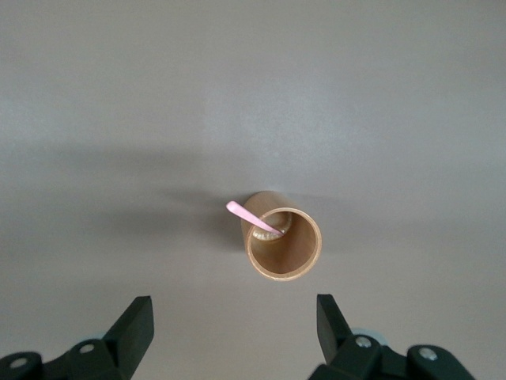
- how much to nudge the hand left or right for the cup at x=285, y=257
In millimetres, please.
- Around 50 mm right.
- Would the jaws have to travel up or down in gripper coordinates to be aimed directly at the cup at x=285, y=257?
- Shift down.
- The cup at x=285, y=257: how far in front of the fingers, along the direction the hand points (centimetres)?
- Still 20.6 cm.
